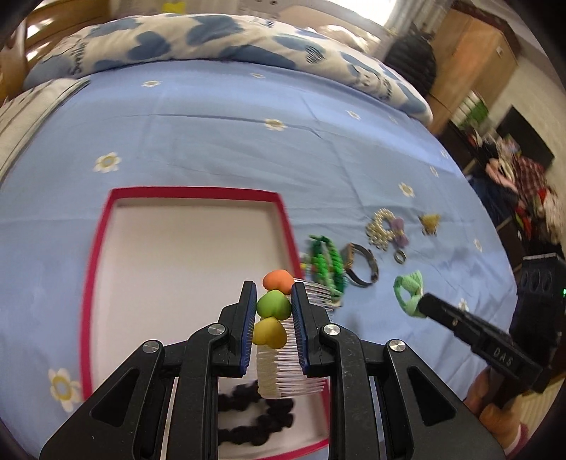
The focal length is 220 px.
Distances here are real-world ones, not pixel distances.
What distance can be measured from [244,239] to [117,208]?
0.166m

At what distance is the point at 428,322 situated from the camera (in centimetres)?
25.1

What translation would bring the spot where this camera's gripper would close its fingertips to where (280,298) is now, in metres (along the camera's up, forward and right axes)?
(-0.003, -0.008, 0.004)

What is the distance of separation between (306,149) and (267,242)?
226 millimetres

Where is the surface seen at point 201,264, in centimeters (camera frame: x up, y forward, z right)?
(-3.3, 21.8, -7.5)

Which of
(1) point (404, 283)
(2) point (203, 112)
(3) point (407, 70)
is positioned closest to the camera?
(1) point (404, 283)

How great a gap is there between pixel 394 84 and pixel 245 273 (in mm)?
1129

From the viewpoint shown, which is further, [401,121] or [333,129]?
[401,121]

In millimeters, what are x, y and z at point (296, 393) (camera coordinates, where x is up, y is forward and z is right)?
(-101, 110, 15)

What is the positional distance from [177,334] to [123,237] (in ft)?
0.407

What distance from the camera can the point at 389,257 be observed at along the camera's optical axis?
0.304 metres

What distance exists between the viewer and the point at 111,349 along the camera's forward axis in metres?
0.138

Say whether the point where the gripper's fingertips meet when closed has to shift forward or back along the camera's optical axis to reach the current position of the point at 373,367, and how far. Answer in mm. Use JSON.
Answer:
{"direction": "back", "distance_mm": 65}

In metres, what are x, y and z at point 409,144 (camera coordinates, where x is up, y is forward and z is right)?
(0.318, 0.630, 0.489)

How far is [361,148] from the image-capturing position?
0.468 meters

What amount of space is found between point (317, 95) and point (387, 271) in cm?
57.3

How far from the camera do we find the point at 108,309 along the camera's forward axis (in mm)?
159

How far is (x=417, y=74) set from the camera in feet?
4.516

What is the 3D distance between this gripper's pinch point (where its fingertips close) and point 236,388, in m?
0.104

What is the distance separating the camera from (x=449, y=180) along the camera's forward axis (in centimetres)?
60.3

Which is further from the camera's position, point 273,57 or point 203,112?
point 273,57

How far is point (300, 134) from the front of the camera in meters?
0.412

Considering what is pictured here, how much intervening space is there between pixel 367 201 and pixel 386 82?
0.840 m

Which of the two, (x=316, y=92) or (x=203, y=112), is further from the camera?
(x=316, y=92)

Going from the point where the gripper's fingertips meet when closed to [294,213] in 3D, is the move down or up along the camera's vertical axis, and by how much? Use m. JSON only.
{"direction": "up", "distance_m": 0.061}

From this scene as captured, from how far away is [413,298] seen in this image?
163 mm

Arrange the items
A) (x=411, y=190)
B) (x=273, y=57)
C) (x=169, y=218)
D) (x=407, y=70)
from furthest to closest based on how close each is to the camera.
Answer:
(x=407, y=70) → (x=273, y=57) → (x=411, y=190) → (x=169, y=218)
